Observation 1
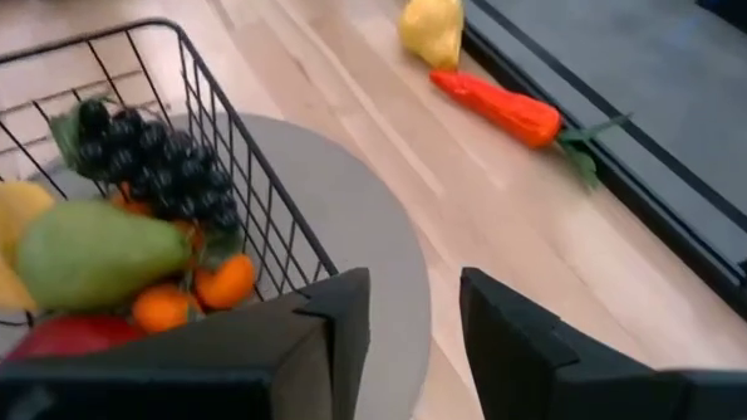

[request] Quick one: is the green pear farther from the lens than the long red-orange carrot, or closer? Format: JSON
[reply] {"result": "closer"}
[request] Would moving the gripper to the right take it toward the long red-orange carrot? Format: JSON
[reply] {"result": true}
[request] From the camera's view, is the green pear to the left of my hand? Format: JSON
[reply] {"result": true}
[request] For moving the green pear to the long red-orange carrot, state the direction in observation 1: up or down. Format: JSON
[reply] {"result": "up"}
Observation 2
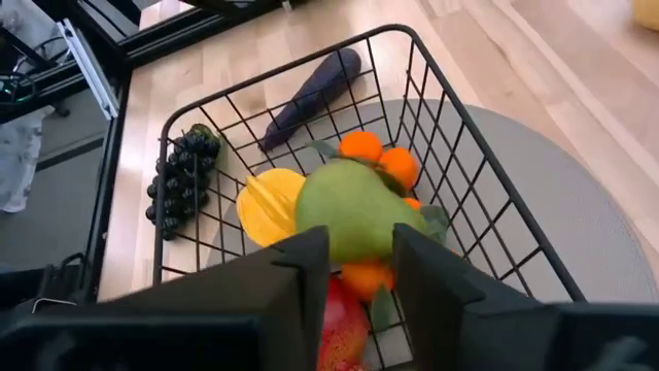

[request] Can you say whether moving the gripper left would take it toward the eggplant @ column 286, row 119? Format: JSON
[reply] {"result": true}
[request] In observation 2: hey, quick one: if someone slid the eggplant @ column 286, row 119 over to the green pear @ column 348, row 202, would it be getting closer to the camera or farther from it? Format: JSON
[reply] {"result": "closer"}
